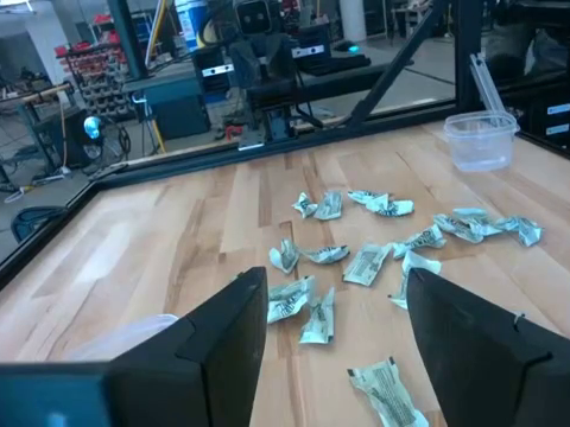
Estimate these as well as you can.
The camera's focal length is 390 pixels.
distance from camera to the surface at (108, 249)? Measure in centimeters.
Its depth is about 48.3 centimeters.
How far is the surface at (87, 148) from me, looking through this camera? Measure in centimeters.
Maybe 331.1 centimeters.
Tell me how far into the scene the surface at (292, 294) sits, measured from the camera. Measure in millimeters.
The surface at (292, 294) sits about 330 millimeters away.
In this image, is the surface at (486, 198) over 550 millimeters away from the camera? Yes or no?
No.
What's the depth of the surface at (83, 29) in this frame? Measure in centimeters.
Estimated at 359.7 centimeters.
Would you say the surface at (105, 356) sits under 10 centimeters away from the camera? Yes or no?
No.
